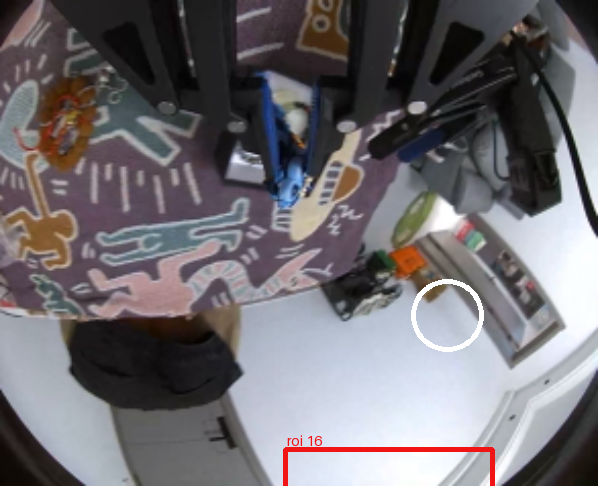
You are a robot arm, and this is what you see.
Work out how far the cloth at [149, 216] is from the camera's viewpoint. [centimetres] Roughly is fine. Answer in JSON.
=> {"estimate_cm": 25}
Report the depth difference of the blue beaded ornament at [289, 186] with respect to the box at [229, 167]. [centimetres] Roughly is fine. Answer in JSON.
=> {"estimate_cm": -8}
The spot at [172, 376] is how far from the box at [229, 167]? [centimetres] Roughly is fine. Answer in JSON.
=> {"estimate_cm": 53}
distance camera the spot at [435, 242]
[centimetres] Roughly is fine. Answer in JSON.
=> {"estimate_cm": 257}
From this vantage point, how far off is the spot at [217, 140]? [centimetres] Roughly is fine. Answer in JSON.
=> {"estimate_cm": 23}
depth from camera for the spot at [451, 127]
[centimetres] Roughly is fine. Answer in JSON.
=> {"estimate_cm": 17}
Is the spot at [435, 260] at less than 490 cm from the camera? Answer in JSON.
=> {"estimate": true}
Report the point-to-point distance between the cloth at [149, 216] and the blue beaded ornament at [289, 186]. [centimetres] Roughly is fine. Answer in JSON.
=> {"estimate_cm": 23}
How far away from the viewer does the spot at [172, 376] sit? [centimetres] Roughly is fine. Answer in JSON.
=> {"estimate_cm": 42}
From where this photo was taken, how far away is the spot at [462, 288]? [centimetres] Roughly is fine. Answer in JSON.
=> {"estimate_cm": 207}
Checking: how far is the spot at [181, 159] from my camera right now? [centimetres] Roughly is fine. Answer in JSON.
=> {"estimate_cm": 23}
